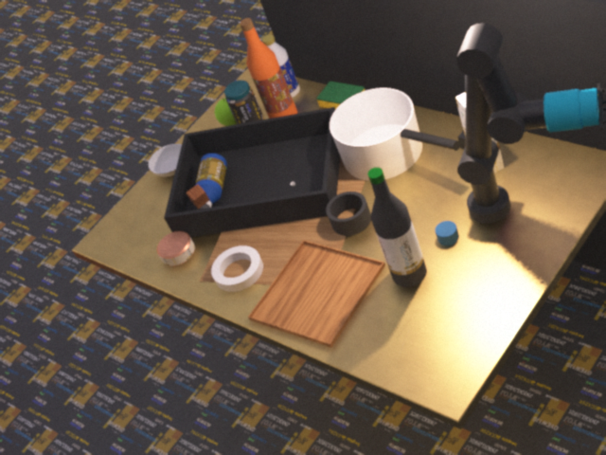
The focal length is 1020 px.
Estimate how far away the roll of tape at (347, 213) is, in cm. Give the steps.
Real span ≈ 8.9 cm
Opposite edges: (330, 220), (367, 206)
Span in pixels = sqrt((367 - 330)^2 + (220 - 206)^2) = 40 px
Distance = focal length * real span / span in pixels = 1020 * 8.9 / 40 = 226.9 cm
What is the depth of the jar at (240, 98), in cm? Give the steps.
Real span ≈ 11.0 cm
Opposite edges: (233, 81), (250, 121)
Span in pixels = sqrt((250 - 233)^2 + (121 - 81)^2) = 43 px
Distance = focal length * real span / span in pixels = 1020 * 11.0 / 43 = 260.9 cm
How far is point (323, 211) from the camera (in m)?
2.357
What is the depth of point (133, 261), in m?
2.460
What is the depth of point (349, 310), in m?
2.147
